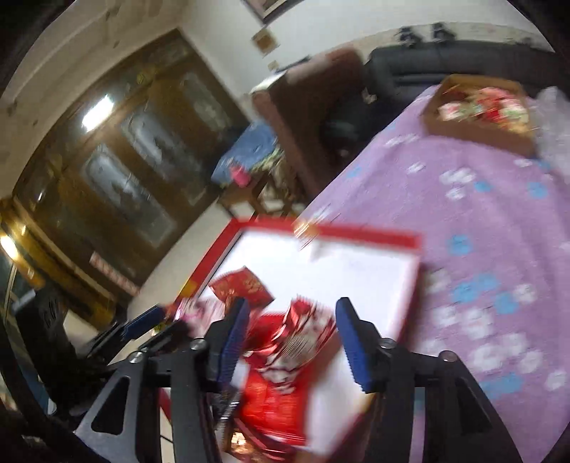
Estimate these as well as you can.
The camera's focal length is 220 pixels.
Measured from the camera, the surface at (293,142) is 116.6 cm away.
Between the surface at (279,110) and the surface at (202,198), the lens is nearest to the surface at (279,110).
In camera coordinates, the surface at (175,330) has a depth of 15.6 cm.
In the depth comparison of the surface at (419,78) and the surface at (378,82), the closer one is the surface at (419,78).
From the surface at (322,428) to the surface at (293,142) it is 127.4 cm.
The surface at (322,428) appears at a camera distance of 11.7 cm.
